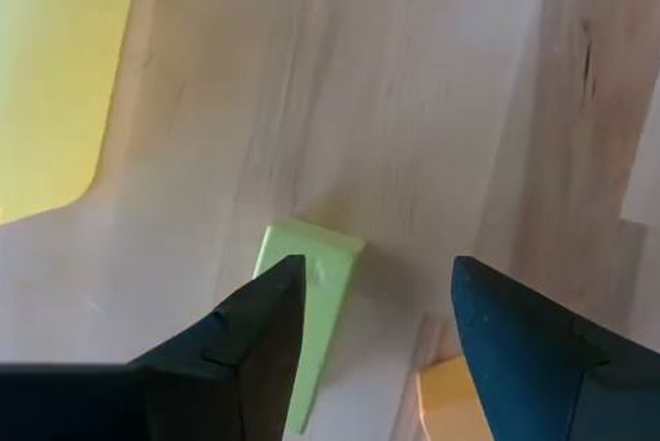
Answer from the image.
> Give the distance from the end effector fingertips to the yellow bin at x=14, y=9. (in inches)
4.6
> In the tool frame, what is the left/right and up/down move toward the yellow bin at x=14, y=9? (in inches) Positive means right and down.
(-3.8, -2.5)
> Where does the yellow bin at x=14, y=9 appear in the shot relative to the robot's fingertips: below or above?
Above
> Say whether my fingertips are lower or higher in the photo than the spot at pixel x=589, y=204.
Lower
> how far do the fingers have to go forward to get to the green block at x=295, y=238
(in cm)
3.2
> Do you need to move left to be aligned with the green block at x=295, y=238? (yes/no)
Yes
